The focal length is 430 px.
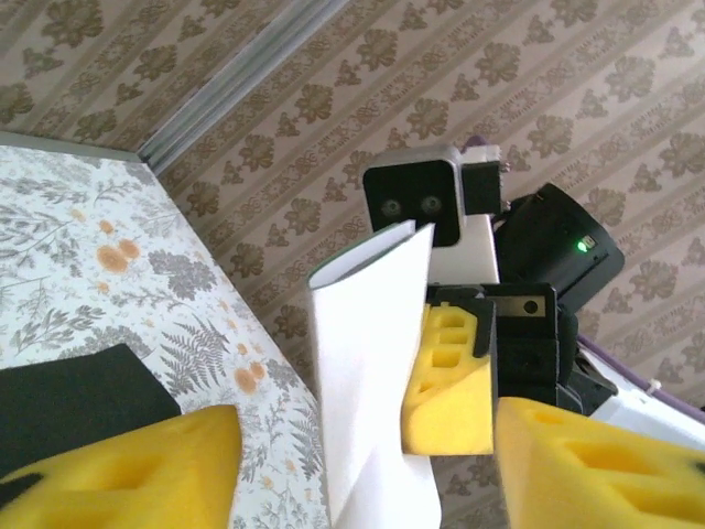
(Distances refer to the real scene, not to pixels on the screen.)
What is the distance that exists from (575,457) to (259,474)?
53.1cm

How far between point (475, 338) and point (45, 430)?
373 millimetres

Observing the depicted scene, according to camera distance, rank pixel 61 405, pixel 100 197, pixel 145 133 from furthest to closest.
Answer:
pixel 145 133, pixel 100 197, pixel 61 405

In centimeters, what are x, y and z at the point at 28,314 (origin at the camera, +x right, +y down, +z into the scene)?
(-30.8, 4.6, 39.8)

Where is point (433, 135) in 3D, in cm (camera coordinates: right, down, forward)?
(12.8, -21.5, 71.0)

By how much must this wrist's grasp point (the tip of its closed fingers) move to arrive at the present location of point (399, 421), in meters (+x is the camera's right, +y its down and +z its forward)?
(0.011, 0.011, 0.031)

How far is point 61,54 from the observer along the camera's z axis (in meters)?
0.498

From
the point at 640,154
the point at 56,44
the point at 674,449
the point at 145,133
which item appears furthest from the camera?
the point at 145,133

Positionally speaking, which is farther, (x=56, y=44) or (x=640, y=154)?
(x=640, y=154)

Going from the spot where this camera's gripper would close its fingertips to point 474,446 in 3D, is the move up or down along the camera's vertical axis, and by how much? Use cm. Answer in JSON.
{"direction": "down", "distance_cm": 2.3}

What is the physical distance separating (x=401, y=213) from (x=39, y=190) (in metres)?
0.504

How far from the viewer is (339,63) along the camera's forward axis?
2.363 feet

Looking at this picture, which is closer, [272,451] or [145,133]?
[272,451]

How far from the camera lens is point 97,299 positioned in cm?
47.6

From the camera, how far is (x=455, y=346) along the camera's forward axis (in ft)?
0.491

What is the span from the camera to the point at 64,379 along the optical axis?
388 millimetres

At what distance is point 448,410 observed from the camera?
0.431ft

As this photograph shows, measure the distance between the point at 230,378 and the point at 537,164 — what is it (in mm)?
570

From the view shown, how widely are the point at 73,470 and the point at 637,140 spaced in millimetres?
792

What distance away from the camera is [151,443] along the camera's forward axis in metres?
0.074

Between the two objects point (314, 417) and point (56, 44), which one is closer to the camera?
point (56, 44)

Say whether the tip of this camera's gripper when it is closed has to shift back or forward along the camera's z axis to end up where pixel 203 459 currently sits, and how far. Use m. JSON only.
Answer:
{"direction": "back", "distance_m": 0.018}

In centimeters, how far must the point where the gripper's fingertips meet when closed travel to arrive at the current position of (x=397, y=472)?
3.6

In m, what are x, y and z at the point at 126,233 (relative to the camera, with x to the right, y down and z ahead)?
(-0.317, -0.044, 0.587)

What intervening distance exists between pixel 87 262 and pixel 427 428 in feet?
1.644

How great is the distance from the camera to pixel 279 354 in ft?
2.398

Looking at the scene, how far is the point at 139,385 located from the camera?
450 millimetres
